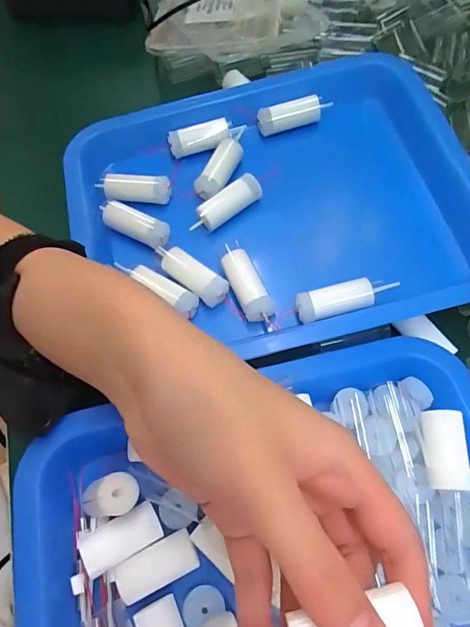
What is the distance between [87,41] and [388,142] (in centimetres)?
34.9

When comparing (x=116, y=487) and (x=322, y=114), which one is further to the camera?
(x=322, y=114)

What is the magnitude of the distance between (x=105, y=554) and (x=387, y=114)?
381 mm

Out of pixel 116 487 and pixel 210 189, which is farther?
pixel 210 189

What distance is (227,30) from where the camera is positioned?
0.383m

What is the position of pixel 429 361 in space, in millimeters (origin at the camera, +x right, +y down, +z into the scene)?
(117, 29, 246)

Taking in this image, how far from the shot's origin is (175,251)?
284 millimetres

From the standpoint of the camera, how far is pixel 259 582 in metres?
0.156

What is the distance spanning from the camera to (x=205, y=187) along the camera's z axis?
0.310 m

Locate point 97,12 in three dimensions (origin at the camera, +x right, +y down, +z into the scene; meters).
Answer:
(-0.152, -0.333, 0.452)

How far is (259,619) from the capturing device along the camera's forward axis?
0.147m

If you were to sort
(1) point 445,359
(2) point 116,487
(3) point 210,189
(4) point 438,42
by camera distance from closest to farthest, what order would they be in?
(2) point 116,487 → (1) point 445,359 → (3) point 210,189 → (4) point 438,42

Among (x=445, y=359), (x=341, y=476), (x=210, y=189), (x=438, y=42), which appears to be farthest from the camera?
(x=438, y=42)

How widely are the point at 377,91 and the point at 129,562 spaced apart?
380 millimetres

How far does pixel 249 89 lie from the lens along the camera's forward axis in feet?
1.075

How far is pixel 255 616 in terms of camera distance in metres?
0.148

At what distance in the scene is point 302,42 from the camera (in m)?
0.392

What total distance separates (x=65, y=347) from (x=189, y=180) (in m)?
0.187

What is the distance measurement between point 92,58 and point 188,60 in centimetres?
14.5

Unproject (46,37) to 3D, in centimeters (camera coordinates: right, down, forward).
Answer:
(-20.9, -30.5, 45.2)

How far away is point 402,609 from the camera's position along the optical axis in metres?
0.127

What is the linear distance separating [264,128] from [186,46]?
0.111 meters

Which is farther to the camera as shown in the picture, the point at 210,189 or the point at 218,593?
the point at 210,189
